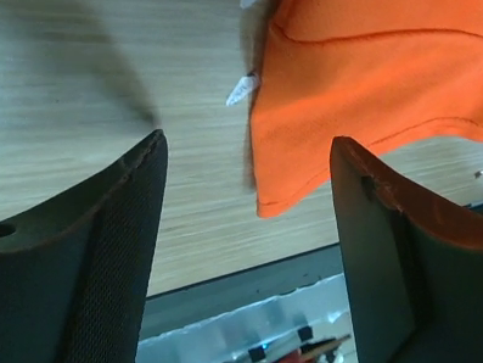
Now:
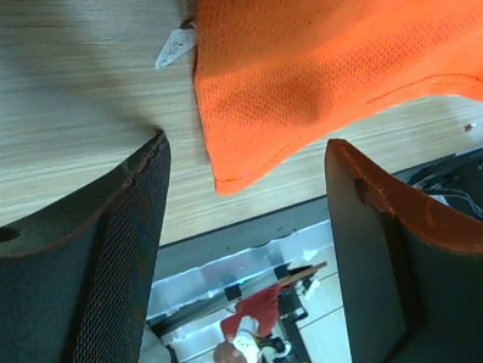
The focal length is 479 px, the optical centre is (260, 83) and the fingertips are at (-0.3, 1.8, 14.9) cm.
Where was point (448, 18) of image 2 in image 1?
[436, 71]
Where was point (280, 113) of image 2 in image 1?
[312, 144]
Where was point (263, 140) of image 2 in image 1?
[299, 167]
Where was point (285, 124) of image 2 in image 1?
[316, 153]
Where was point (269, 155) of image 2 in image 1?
[303, 181]
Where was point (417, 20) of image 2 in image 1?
[413, 72]
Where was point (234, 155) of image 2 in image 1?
[276, 179]
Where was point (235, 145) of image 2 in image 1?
[277, 170]
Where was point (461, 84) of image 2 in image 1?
[458, 126]
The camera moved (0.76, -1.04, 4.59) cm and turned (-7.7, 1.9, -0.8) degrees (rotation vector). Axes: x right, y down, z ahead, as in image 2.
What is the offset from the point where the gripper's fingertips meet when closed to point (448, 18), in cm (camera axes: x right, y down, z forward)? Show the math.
In image 1: (436, 71)
Lens distortion: small
With the camera's turn undone = (436, 71) rotated by (7.7, -1.9, 0.8) degrees = (421, 9)
Disparity in x = 421 − 448 = -27 px
Pixels from centre = 421 − 260 = 161 px
Depth = (focal length × move right − pixels from centre × move ahead) ÷ disparity = (479 × 0.76 − 161 × 4.59) ÷ (-27) = (364.04 − 738.99) ÷ (-27) = -374.95 ÷ (-27) = 13.9 cm
Right of the camera = (x − centre x) × depth ÷ focal length = (448 − 260) × 13.9 ÷ 479 = 5.5 cm
Down from the camera = (y − centre y) × depth ÷ focal length = (18 − 83) × 13.9 ÷ 479 = -1.9 cm
From the fingertips = (right, down, depth) − fingertips = (5.5, -1.9, 13.9) − (-0.3, 1.8, 14.9) = (5.8, -3.7, -1.0) cm
If I closed now, would that point be between the fingertips? no
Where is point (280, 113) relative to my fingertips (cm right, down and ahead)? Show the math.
In image 1: (312, 144)
Lens distortion: small
With the camera's turn undone = (312, 144) rotated by (7.7, -1.9, 0.8) degrees = (295, 80)
Disparity in y = 80 − 113 = -33 px
Pixels from centre = 80 − 83 = -3 px
Depth = (focal length × move down − pixels from centre × move ahead) ÷ disparity = (479 × (-1.04) − (-3) × 4.59) ÷ (-33) = (-498.16 − (-13.77)) ÷ (-33) = -484.39 ÷ (-33) = 14.7 cm
Right of the camera = (x − centre x) × depth ÷ focal length = (280 − 260) × 14.7 ÷ 479 = 0.6 cm
Down from the camera = (y − centre y) × depth ÷ focal length = (113 − 83) × 14.7 ÷ 479 = 0.9 cm
From the fingertips = (right, down, depth) − fingertips = (0.6, 0.9, 14.7) − (-0.3, 1.8, 14.9) = (0.9, -0.9, -0.2) cm
If I closed now, would that point be between the fingertips? maybe
